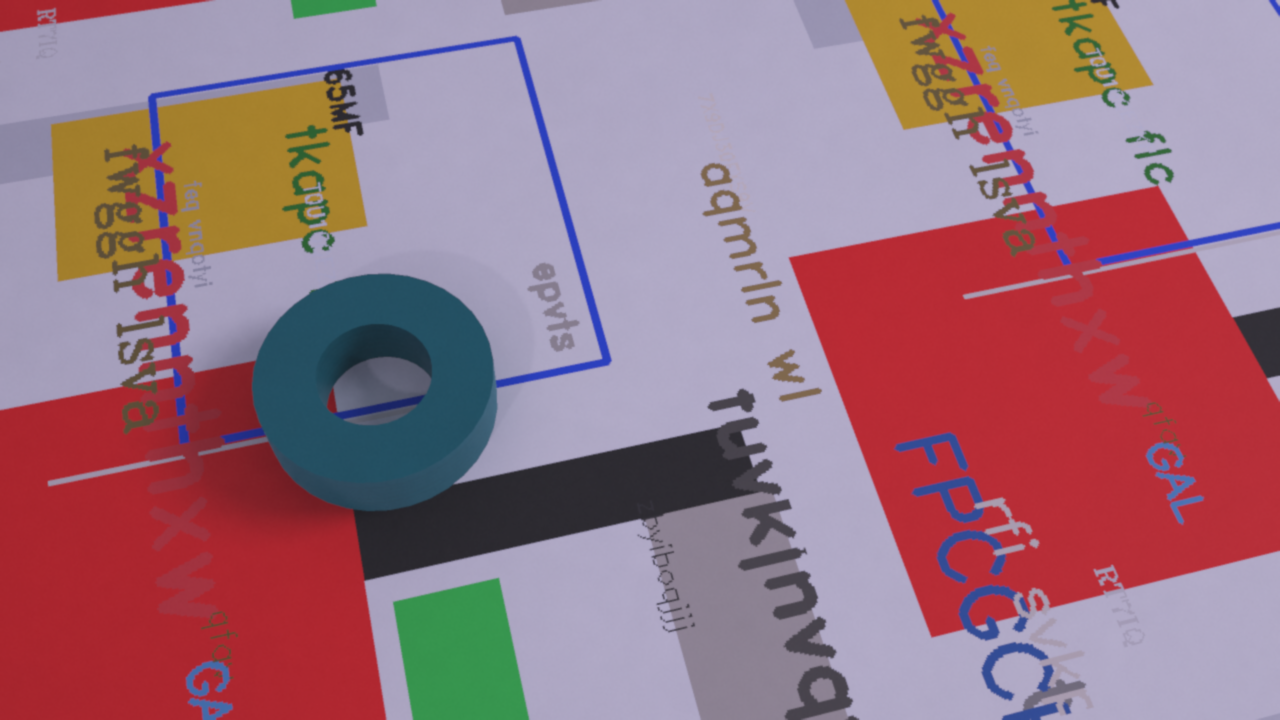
depth reading for point <401, 426> - 0.343m
distance camera to point <349, 473> - 0.336m
Distance (point <476, 391>, point <1249, 274>) - 0.248m
distance camera to point <476, 391> - 0.349m
point <489, 429> depth - 0.360m
point <809, 377> depth - 0.378m
camera-to-point <222, 359> distance - 0.372m
